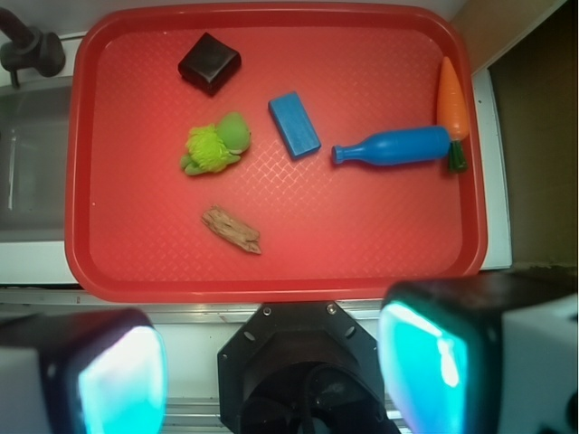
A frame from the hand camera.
1. How long would a straight line from the glossy dark square block located at (209, 62) to the spot at pixel (412, 64) be?
a: 13.6 centimeters
b: 20.8 centimeters
c: 8.9 centimeters
b
2. What distance is the orange toy carrot located at (451, 101) from the camera at?
a: 58.7 centimeters
b: 28.3 centimeters
b
3. Give me the direct distance from the hard rectangular blue block located at (295, 126) to the orange toy carrot located at (451, 101).
a: 6.0 centimeters
b: 9.8 centimeters
c: 15.8 centimeters
d: 3.7 centimeters
c
4. i need the depth for the hard rectangular blue block located at (295, 126)
a: 14.7 centimeters
b: 27.9 centimeters
c: 53.0 centimeters
b
5. Tell me if the glossy dark square block located at (209, 62) is nearer to the camera than 20 centimeters.
a: No
b: Yes
a
